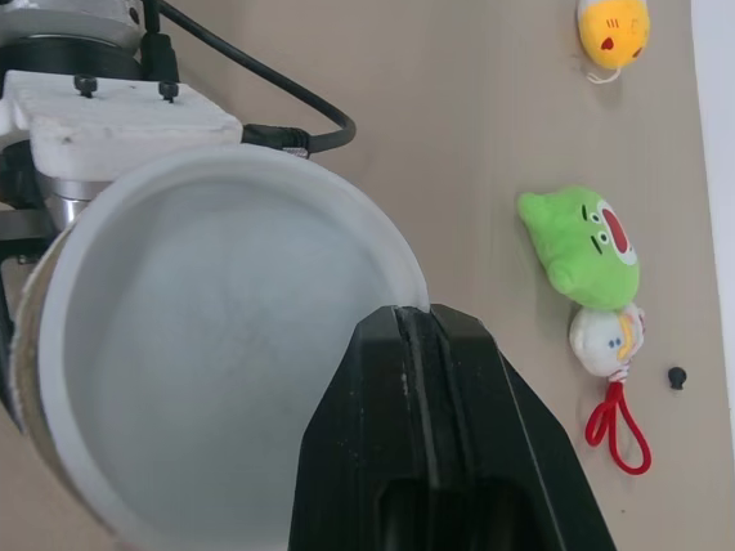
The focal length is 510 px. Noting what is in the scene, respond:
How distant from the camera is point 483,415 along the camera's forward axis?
0.063 m

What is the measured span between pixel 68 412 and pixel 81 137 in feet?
0.240

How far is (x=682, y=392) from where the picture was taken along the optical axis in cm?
49.3

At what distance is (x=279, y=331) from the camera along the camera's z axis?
0.105m

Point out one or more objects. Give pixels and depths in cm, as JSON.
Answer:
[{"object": "green frog plush", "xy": [582, 241], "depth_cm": 35.3}, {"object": "yellow chick plush", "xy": [613, 18], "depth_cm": 44.8}]

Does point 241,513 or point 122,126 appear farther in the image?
point 122,126

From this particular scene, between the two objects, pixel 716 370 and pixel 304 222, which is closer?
pixel 304 222

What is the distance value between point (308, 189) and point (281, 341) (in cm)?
3.2

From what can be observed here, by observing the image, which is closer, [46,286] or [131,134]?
[46,286]

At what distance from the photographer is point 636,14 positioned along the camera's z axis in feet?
1.473

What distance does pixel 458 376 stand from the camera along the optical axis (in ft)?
0.221

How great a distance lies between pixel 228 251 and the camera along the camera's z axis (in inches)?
3.93

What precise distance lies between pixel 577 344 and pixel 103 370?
36.2 centimetres

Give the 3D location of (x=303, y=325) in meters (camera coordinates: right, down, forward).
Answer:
(-0.013, 0.010, 0.106)

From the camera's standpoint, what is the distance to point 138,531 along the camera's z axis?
79 mm

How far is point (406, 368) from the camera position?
0.069 metres

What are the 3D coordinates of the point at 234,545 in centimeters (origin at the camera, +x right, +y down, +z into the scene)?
(-2.3, 4.7, 8.8)

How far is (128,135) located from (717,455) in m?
0.615
